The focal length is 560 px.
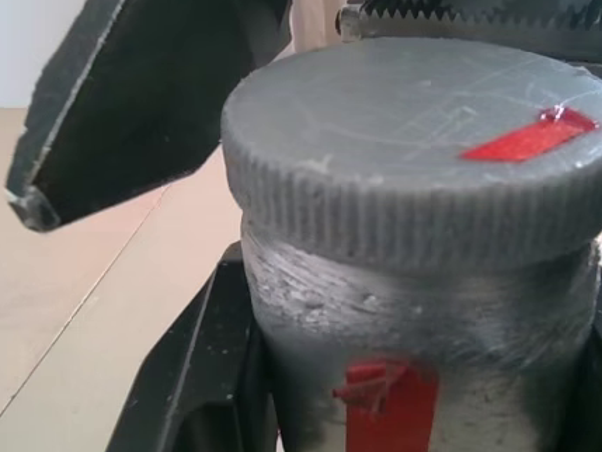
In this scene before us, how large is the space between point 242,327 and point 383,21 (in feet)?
0.235

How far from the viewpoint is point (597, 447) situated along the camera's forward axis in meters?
0.062

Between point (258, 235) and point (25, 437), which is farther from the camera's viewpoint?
point (25, 437)

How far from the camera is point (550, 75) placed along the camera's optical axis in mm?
65

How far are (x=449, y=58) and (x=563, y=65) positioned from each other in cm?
1.5

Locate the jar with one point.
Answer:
(432, 357)

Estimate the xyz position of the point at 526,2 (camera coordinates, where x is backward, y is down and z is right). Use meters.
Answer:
(-0.094, -0.040, 0.040)

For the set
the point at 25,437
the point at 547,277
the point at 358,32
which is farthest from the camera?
the point at 25,437

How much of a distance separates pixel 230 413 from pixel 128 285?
34.5 cm

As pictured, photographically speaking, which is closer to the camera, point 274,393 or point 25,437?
point 274,393

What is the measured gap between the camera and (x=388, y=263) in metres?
0.052

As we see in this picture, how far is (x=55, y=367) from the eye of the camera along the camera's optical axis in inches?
12.81

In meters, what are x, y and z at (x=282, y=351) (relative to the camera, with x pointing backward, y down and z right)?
(-0.065, 0.015, -0.002)

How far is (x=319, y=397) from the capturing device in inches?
2.53

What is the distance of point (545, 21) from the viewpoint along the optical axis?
0.094 meters

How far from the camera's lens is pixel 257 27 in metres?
0.100

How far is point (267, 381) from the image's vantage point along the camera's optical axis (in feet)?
0.232
